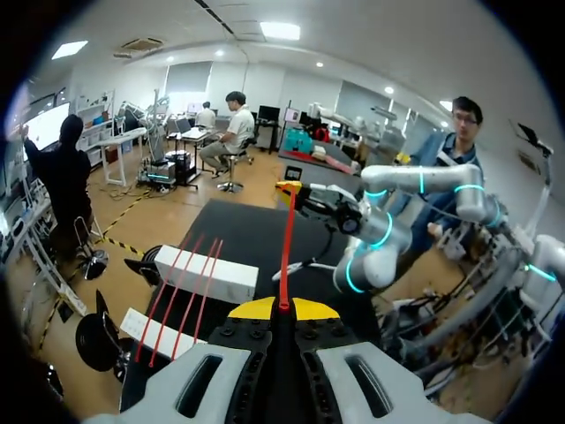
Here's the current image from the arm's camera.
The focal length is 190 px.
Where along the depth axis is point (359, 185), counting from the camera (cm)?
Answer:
Looks like 186 centimetres.
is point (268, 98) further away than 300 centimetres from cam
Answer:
yes
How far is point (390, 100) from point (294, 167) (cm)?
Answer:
Around 457 centimetres, point to point.
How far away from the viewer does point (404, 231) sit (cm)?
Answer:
45 centimetres, roughly.
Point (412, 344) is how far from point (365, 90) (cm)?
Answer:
Roughly 544 centimetres in a straight line.
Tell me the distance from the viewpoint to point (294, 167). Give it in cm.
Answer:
Maybe 180 centimetres.
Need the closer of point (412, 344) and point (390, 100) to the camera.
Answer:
I'd say point (412, 344).
